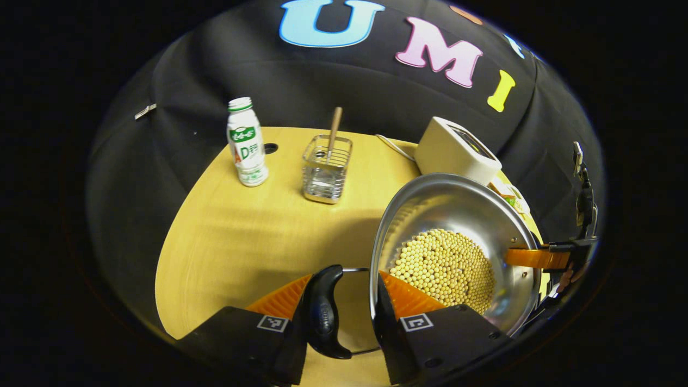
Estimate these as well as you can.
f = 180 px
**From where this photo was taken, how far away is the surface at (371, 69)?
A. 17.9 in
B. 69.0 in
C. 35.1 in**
A. 17.9 in

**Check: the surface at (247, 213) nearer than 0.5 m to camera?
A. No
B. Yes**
B. Yes

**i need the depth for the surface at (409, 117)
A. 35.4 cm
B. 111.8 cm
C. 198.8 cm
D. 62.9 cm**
D. 62.9 cm

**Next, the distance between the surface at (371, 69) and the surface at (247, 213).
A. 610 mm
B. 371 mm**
A. 610 mm

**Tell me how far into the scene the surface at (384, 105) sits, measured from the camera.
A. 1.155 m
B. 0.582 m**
B. 0.582 m

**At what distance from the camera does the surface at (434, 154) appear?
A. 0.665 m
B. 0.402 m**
B. 0.402 m

